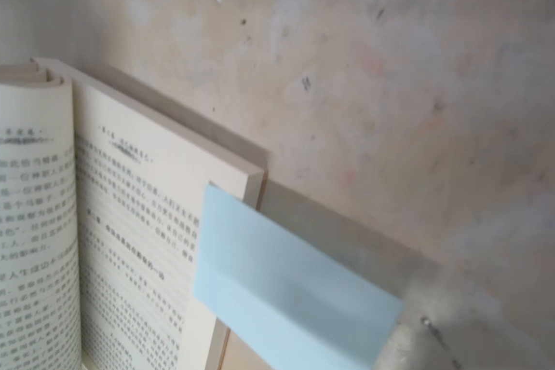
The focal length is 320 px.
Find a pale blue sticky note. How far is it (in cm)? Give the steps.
Location: (309, 315)
Edges: (198, 256), (372, 365)
Size in pixels = √((372 − 198)² + (365 − 256)²) = 205 px
Actual size ≈ 7.5 cm
Depth = focal length × actual size ÷ size in pixels = 320 × 7.5 ÷ 205 = 11.7 cm
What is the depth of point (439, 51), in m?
0.078
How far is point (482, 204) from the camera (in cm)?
8.0
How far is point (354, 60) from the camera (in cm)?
9.0
